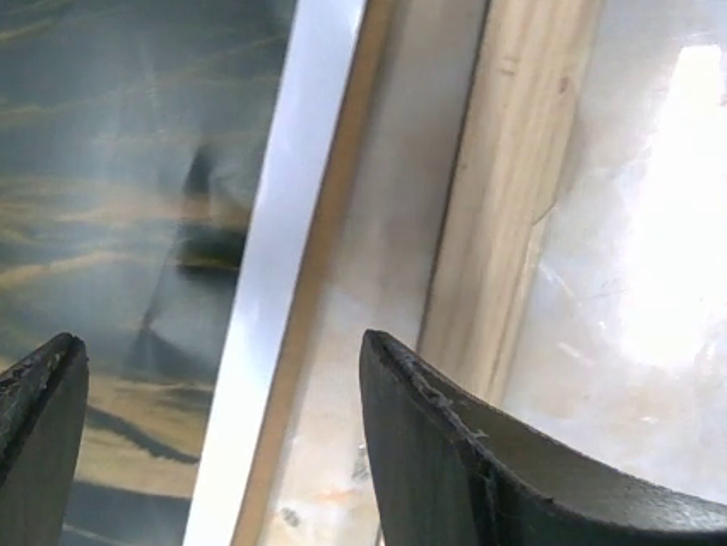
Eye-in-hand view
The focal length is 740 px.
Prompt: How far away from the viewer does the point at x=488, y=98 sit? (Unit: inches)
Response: 5.8

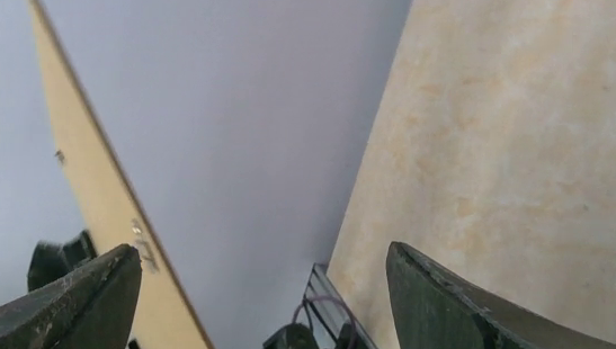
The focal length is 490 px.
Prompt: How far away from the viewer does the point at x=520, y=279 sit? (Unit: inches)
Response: 19.4

